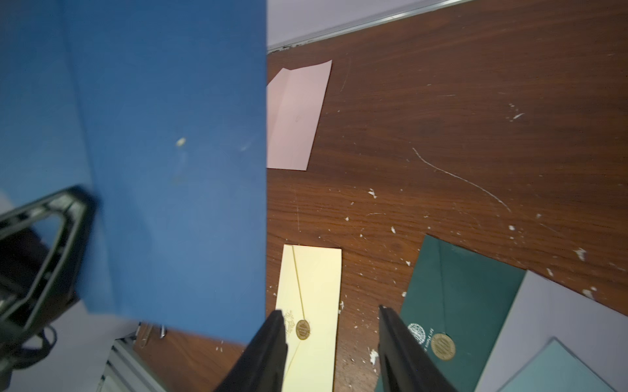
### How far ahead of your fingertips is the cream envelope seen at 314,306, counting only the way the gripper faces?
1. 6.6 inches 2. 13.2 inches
1

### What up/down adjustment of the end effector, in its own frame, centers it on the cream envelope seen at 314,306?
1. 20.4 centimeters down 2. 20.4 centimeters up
1

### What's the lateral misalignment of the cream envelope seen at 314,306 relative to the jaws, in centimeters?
1.4 centimeters to the left

